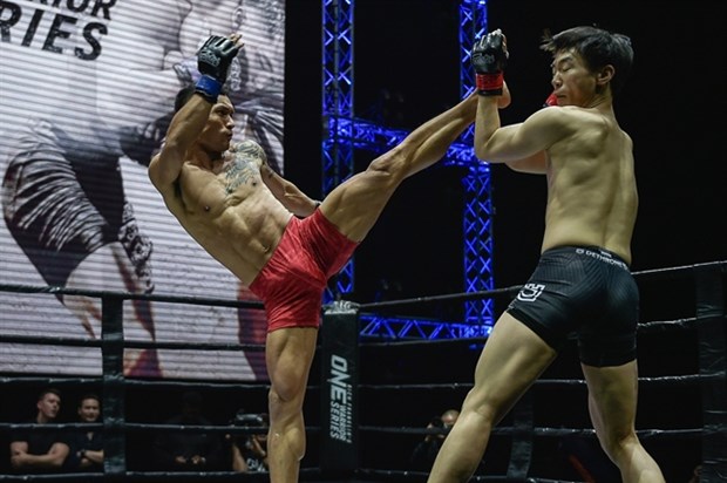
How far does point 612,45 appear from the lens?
2650 millimetres

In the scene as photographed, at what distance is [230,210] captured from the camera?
138 inches

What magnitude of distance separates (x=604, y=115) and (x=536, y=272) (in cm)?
46

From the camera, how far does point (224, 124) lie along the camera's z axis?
140 inches

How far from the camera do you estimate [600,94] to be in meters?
2.68

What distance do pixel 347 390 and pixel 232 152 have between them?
5.39 feet

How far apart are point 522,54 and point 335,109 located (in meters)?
2.62

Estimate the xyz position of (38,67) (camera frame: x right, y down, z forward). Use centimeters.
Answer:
(-195, -104, 598)

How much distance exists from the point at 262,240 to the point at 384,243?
17.4 ft

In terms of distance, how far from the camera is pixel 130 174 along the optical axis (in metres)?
6.22

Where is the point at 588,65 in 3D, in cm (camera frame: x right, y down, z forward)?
(59, -47, 265)

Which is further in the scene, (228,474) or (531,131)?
(228,474)

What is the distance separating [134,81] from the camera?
20.7ft

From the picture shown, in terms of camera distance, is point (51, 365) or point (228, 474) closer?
point (228, 474)

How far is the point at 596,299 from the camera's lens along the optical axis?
8.11 feet

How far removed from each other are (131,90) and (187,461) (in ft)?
7.78

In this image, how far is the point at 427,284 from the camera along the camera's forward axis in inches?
354

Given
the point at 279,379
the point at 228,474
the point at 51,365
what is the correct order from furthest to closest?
1. the point at 51,365
2. the point at 228,474
3. the point at 279,379

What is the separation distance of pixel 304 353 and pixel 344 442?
5.32 ft

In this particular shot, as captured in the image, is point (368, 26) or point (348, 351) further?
point (368, 26)

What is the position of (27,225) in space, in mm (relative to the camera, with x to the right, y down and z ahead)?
(-1945, -92, 5785)

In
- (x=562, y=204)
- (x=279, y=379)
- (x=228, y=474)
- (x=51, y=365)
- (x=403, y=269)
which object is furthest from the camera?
(x=403, y=269)

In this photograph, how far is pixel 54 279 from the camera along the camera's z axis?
585cm
